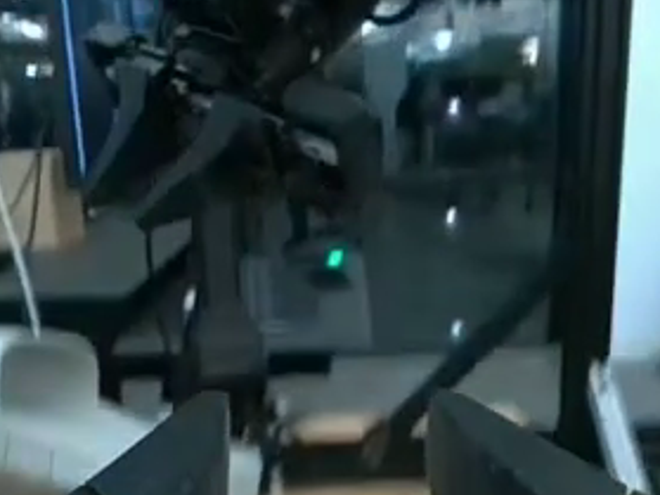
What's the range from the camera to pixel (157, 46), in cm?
41.5 cm.
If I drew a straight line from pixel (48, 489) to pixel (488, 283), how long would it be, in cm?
361.0 cm.
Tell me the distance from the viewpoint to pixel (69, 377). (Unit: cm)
44.0 cm.
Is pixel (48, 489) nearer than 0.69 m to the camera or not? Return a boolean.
True
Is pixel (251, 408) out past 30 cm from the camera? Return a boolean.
True
